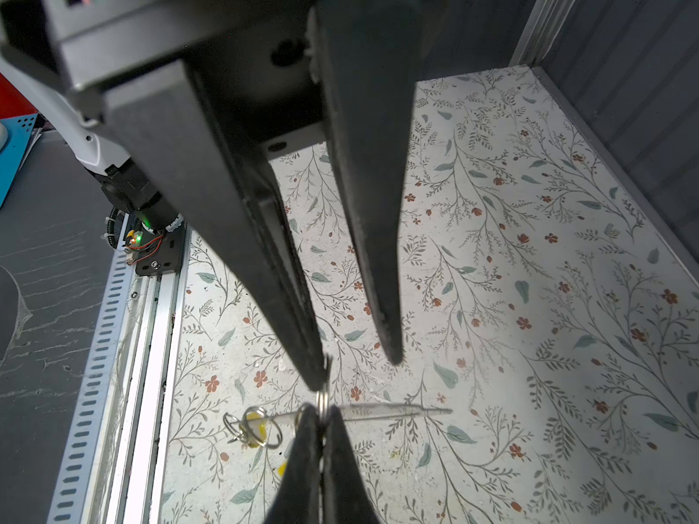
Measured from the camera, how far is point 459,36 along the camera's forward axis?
2.097 feet

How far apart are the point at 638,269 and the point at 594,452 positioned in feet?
0.812

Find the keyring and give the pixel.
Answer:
(254,426)

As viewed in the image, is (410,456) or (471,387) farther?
(471,387)

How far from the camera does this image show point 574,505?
1.082 feet

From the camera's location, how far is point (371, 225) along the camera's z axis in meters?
0.068

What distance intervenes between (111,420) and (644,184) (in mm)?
860

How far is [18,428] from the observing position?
0.342m

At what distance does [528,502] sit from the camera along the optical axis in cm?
32.9

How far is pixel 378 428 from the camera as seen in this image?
0.356m

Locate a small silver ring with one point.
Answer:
(321, 402)

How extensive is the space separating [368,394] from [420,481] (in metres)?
0.097

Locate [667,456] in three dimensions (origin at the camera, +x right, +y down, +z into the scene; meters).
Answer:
(0.334, 0.193, 0.351)

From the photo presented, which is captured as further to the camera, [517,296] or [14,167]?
[14,167]

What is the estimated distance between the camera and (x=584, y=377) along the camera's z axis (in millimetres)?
384

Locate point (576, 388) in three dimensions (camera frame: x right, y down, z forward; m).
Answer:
(0.266, 0.140, 0.379)

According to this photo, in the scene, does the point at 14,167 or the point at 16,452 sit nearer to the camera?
the point at 16,452

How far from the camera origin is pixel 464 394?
37.3cm

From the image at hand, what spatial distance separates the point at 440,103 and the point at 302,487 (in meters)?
0.678
